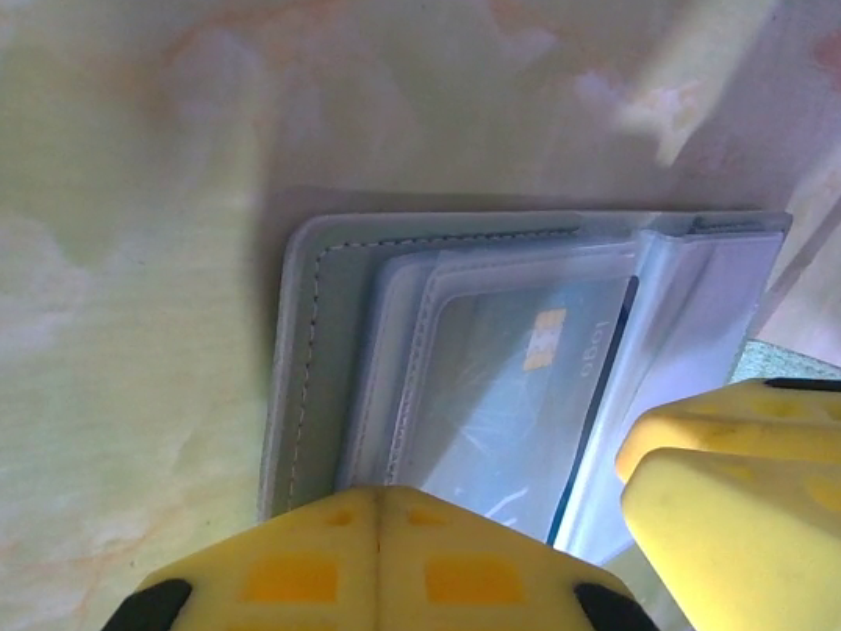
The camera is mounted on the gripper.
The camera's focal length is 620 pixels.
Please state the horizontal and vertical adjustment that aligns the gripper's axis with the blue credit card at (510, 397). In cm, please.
2.2 right; 0.5 up
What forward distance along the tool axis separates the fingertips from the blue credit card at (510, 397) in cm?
1.5
